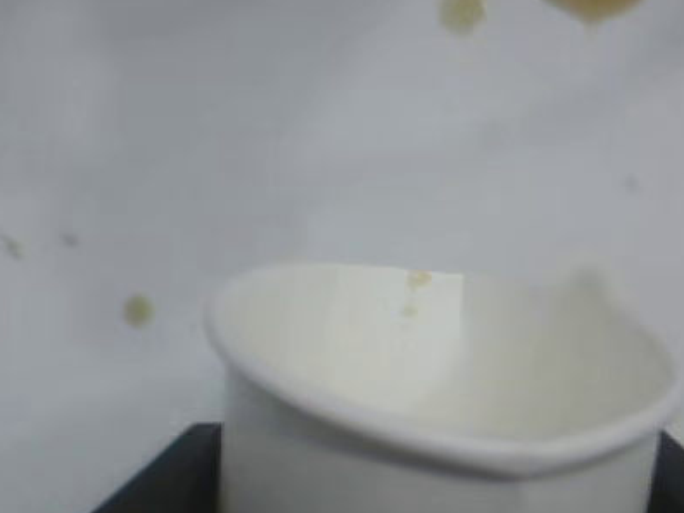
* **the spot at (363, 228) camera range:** 221 mm.
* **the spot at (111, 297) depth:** 234 mm.
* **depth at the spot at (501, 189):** 214 mm.
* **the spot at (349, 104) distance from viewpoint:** 226 mm.
